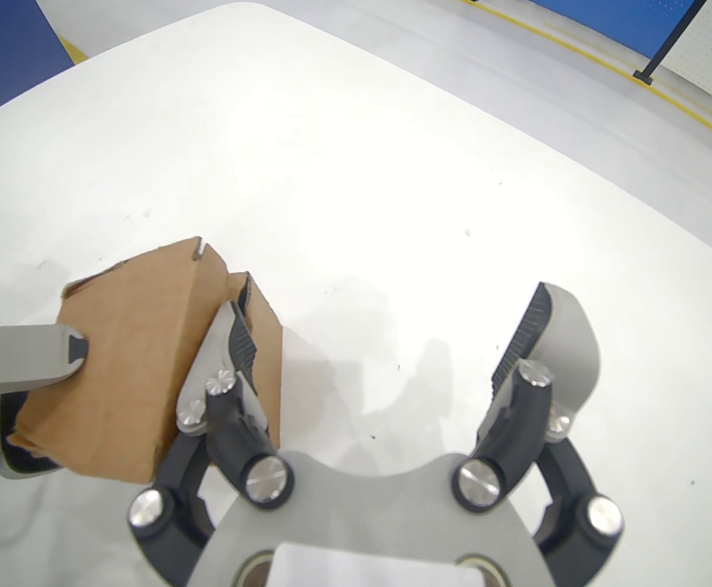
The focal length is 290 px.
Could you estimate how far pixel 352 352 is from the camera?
0.21 metres

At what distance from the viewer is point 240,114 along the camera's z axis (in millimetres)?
308

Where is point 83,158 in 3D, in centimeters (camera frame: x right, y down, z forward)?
(-26.5, -13.1, 26.7)

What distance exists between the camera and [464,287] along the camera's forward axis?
0.771 feet

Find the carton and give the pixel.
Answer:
(134, 355)

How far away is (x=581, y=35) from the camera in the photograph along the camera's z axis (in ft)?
6.49

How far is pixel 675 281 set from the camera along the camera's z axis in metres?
0.25

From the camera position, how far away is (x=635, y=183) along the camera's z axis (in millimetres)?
1317

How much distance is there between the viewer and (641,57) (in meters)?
1.76

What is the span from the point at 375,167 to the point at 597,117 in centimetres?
209.9

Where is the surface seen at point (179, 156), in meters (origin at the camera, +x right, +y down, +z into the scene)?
(-0.170, -0.134, 0.276)

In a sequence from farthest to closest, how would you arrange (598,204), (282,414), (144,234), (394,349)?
(598,204), (144,234), (394,349), (282,414)

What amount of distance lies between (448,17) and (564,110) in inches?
47.92

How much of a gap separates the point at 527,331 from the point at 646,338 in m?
0.24

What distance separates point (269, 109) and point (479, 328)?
12.55 inches

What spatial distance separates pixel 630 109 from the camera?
160.0 centimetres

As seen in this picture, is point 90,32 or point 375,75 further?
point 90,32
